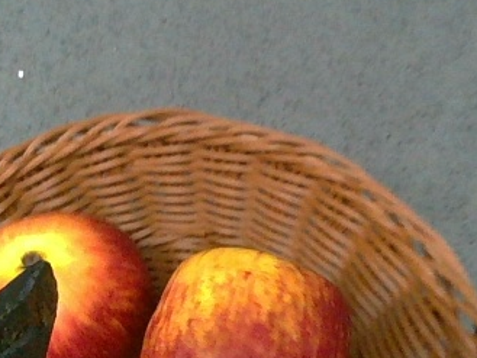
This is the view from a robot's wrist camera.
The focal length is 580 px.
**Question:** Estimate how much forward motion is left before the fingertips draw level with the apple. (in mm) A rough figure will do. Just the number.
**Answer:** 44

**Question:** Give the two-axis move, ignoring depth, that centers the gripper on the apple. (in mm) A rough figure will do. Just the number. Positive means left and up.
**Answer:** [6, -71]

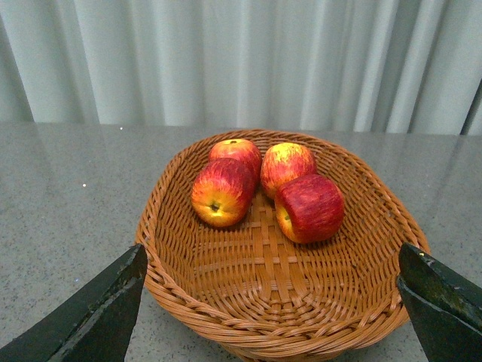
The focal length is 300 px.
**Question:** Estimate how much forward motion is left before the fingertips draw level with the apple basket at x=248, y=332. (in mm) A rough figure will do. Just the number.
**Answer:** 27

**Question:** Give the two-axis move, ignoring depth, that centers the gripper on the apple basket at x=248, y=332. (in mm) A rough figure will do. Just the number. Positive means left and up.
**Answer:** [4, -86]

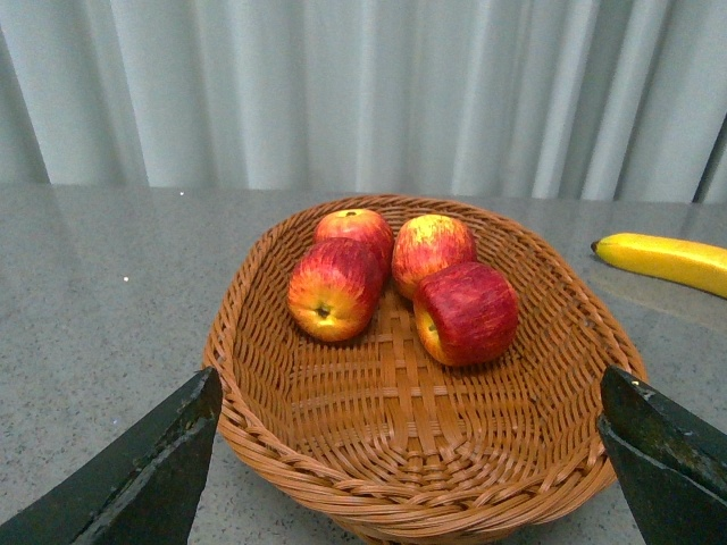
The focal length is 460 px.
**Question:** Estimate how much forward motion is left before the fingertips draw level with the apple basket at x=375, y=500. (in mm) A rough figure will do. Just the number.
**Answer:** 27

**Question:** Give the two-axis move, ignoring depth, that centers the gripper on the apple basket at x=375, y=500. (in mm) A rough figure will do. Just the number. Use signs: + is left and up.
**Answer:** [4, -86]

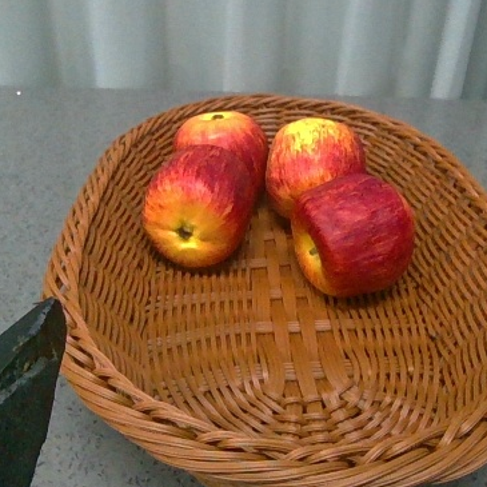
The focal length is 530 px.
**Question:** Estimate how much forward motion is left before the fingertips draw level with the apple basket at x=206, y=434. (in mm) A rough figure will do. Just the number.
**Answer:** 33

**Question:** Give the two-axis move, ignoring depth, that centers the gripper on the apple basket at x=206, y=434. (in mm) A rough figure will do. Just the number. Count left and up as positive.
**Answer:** [17, -84]

